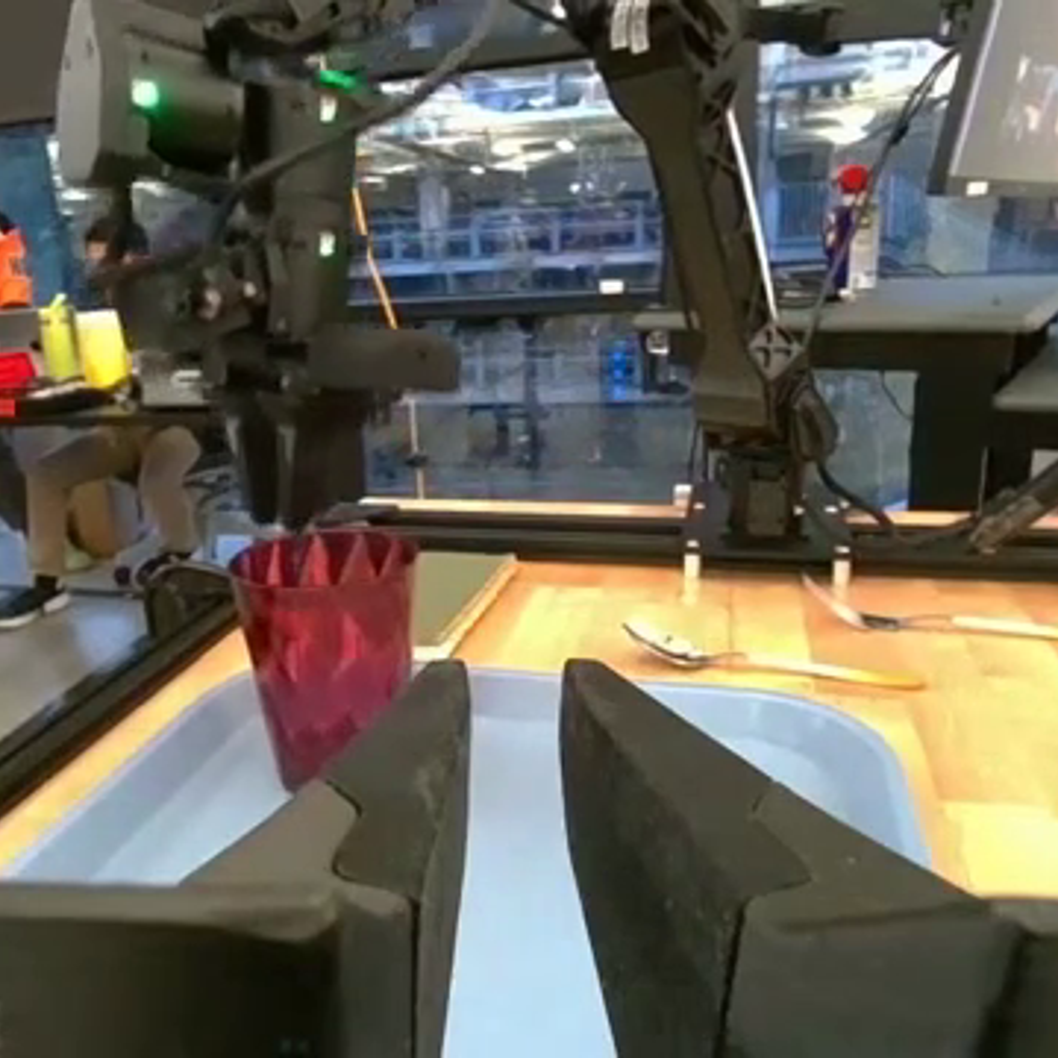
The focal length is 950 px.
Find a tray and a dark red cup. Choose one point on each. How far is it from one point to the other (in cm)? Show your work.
Tray: pixel (189, 794), depth ≈ 46.0 cm
Dark red cup: pixel (327, 612), depth ≈ 43.0 cm
Difference in the image plane ≈ 11.5 cm
Depth difference = 46.0 - 43.0 = 3.0 cm
Straight-line distance = sqrt(difference in the image plane^2 + depth difference^2) = sqrt(11.5^2 + 3.0^2) = 11.9 cm
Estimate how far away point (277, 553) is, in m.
0.479
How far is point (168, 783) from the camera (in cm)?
45.7
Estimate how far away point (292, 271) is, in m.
0.395
